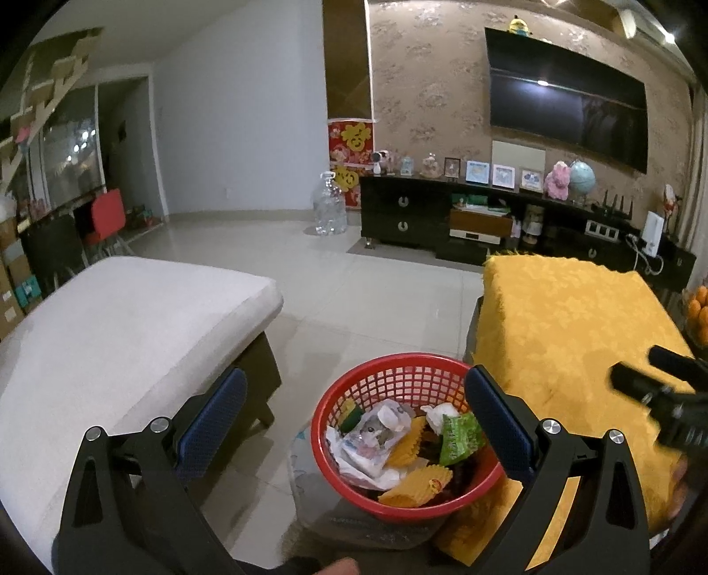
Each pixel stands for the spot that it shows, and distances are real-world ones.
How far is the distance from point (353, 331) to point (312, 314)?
204 mm

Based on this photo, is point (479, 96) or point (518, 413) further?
point (479, 96)

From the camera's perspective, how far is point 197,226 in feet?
7.830

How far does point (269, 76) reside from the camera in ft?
5.261

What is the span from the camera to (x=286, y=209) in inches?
87.54

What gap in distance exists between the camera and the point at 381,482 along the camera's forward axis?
24.2 centimetres

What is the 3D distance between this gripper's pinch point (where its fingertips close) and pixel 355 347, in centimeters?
81.0

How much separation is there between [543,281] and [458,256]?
3.249 ft

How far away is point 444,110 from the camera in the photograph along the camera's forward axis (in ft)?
4.572

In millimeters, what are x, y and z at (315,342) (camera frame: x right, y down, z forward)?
(-141, 170, 961)

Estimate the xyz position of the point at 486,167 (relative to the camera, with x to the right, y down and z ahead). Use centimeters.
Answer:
(69.3, -66.9, 121.7)

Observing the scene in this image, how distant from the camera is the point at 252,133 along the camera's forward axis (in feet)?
6.358

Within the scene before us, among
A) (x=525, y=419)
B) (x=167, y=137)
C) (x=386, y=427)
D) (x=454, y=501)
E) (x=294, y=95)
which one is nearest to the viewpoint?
(x=525, y=419)

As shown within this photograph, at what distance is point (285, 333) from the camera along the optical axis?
1.006 meters

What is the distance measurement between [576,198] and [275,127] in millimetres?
2205

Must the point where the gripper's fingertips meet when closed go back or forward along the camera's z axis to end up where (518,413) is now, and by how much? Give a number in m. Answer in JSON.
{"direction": "back", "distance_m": 0.064}

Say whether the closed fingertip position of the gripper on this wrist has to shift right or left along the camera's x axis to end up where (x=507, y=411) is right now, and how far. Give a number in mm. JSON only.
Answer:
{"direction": "right", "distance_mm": 47}

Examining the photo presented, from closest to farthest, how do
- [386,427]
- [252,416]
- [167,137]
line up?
[386,427], [252,416], [167,137]

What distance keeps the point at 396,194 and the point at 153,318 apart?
50.78 inches

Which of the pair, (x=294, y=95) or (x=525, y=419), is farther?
(x=294, y=95)

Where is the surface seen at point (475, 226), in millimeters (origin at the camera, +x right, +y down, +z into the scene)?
(653, -370, 1364)

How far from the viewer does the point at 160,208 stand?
108.96 inches

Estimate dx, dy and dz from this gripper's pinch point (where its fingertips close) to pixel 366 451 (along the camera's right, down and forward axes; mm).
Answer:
(12, 129, 121)

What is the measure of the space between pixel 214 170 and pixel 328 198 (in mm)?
1440

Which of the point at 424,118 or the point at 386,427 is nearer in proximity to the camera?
the point at 386,427

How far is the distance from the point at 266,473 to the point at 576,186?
1844 mm

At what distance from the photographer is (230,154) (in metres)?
2.113
